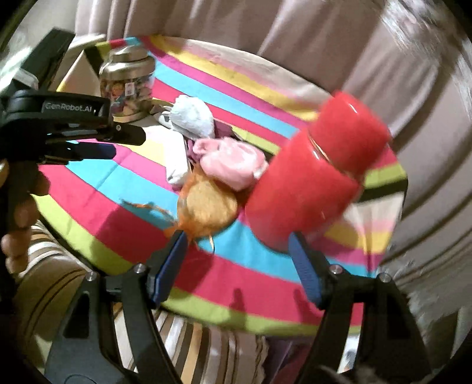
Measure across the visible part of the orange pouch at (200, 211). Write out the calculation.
Real size ≈ 8.2 cm
Edge pixels: (178, 198), (226, 227)
Size in the image = √((226 - 178)² + (227 - 198)²) = 56 px
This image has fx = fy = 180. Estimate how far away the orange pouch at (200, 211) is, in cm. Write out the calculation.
Depth = focal length · real size / size in the image = 180 · 8.2 / 56 = 26.4 cm
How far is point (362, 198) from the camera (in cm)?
38.7
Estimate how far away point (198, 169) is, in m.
0.29
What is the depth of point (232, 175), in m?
0.25
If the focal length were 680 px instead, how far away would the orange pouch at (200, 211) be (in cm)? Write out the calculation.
Depth = focal length · real size / size in the image = 680 · 8.2 / 56 = 99.6 cm
